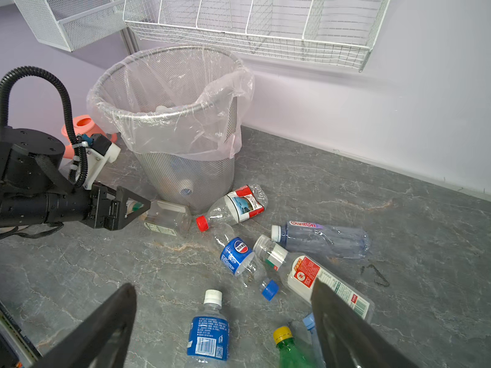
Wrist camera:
- In image coordinates where x increases rightward, what sign, negative or positive, does the horizontal displacement from the white-capped bottle at [209, 327] to the green bottle at [291, 354] have?
- positive
- If this photo were mirrored by mistake, on which side of the green bottle at [291, 354] would the white-capped bottle at [209, 327] appear, left or right?
- right
